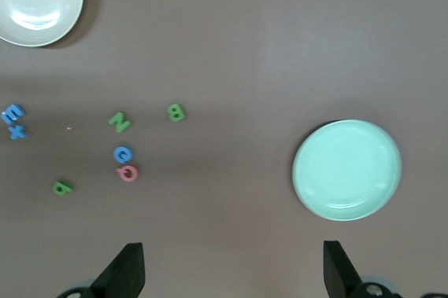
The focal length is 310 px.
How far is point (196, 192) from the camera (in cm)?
60.4
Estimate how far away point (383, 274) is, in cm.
63.2
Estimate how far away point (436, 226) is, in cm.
61.3
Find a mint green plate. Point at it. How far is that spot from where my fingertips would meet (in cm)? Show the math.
Where the fingertips would meet: pixel (233, 247), depth ~ 16.4 cm
Mint green plate: pixel (347, 163), depth ~ 58.9 cm
Ahead = object depth - fingertip depth = 58.9 - 16.4 = 42.5 cm
Right of the fingertips ~ 19.2 cm
Down from the fingertips ~ -0.8 cm
Straight-line distance = sqrt(ahead**2 + right**2 + down**2) = sqrt(42.5**2 + 19.2**2 + (-0.8)**2) = 46.6 cm
